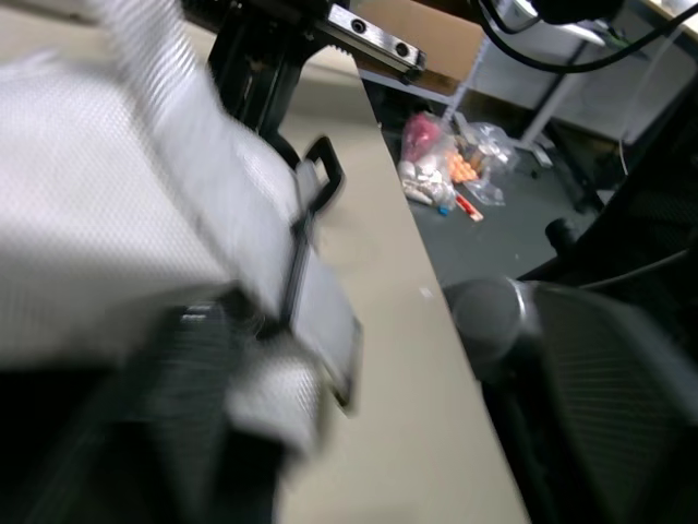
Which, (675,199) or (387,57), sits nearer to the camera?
(387,57)

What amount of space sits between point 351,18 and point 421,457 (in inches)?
6.35

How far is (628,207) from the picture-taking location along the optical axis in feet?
1.62

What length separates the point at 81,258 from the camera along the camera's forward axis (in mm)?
73

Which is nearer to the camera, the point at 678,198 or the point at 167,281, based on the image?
the point at 167,281

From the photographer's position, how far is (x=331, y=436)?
0.13 m

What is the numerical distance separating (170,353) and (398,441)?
0.09m

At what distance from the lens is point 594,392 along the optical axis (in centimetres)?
7.5

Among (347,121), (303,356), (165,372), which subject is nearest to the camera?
(165,372)

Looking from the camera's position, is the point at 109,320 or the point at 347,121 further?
the point at 347,121

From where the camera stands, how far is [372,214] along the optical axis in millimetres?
219

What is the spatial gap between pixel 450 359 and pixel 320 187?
0.284ft

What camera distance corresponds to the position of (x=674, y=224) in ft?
1.43

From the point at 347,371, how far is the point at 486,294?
0.29 meters

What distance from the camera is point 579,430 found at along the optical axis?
77 millimetres

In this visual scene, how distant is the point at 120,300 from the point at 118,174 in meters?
0.02

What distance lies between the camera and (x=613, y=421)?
70 millimetres

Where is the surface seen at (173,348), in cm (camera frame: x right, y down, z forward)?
(-3.0, 1.5, 7.3)

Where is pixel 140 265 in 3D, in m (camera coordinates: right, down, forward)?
(-0.038, 0.001, 0.077)

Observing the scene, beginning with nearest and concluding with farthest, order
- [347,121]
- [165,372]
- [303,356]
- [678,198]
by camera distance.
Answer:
[165,372] → [303,356] → [347,121] → [678,198]

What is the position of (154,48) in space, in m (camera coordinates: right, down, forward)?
(-0.035, -0.038, 0.076)

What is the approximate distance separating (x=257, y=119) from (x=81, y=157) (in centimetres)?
8.3

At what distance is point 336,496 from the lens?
122 mm
